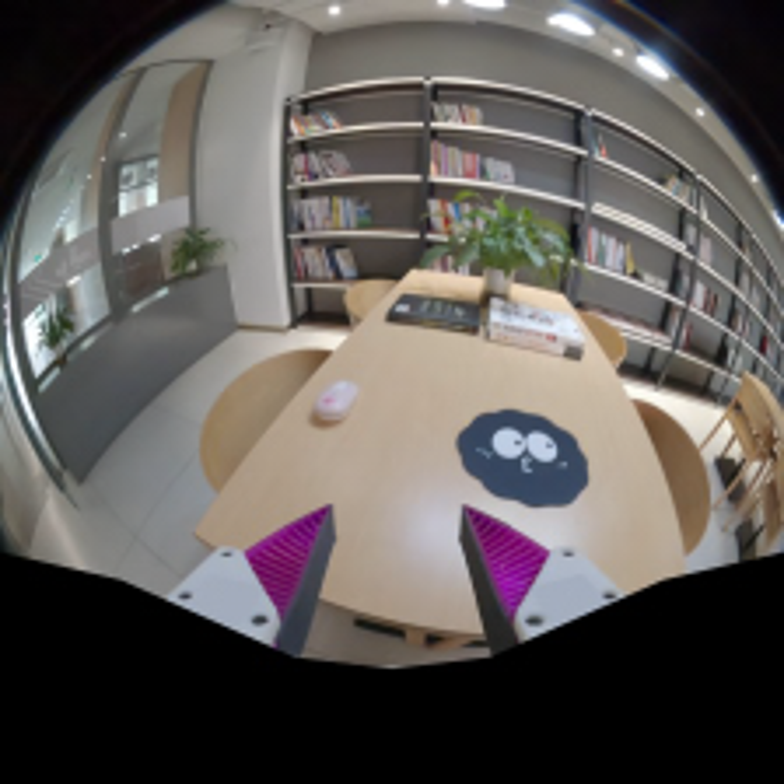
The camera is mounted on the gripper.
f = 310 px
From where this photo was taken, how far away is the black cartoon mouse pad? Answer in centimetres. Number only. 42.8
